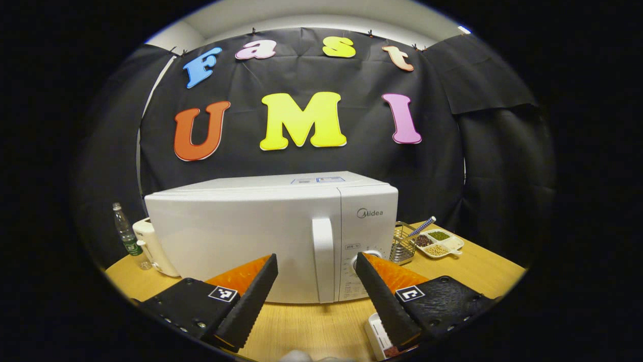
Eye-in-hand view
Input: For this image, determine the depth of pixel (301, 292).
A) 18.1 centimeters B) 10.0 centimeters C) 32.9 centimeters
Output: A
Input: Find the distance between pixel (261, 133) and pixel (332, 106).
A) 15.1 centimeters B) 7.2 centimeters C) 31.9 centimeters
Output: C
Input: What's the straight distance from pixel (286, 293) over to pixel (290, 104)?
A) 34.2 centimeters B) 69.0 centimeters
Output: B
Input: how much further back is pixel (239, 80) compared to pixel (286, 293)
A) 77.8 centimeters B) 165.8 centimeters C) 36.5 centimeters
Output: C
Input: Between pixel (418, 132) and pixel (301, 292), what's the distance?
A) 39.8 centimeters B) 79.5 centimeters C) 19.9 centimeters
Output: B
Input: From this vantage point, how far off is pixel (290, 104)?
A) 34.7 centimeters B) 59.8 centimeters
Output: B
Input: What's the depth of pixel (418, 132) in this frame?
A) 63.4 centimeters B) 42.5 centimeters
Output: A
